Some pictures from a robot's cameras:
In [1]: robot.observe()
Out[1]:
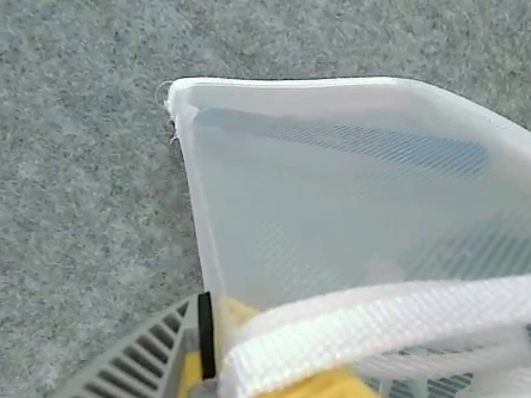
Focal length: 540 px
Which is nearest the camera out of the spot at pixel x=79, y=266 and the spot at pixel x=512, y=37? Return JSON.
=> {"estimate": "spot at pixel x=79, y=266"}
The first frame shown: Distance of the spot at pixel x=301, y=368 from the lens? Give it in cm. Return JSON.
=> {"estimate_cm": 7.9}
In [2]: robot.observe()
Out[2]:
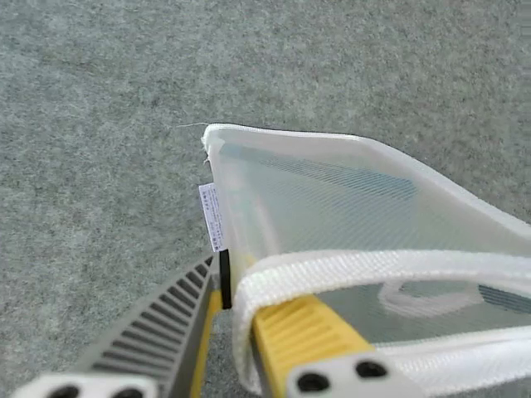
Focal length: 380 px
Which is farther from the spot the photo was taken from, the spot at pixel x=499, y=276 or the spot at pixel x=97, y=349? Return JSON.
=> {"estimate": "spot at pixel x=499, y=276"}
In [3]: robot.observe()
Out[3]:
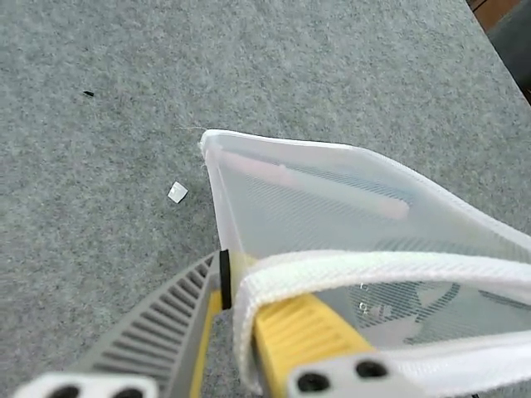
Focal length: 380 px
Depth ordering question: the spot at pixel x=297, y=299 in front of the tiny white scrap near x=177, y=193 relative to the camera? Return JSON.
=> {"estimate": true}
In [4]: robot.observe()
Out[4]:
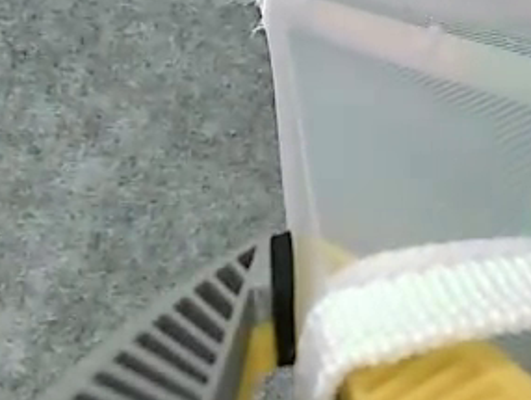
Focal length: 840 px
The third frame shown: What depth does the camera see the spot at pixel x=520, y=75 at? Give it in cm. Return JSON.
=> {"estimate_cm": 71.5}
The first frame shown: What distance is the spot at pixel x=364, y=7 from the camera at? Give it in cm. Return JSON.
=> {"estimate_cm": 30.3}
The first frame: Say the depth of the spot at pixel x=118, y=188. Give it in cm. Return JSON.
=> {"estimate_cm": 26.5}
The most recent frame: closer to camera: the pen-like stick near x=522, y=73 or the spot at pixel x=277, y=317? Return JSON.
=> {"estimate": "spot at pixel x=277, y=317"}
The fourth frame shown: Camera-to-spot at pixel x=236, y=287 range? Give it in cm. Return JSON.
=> {"estimate_cm": 12.2}
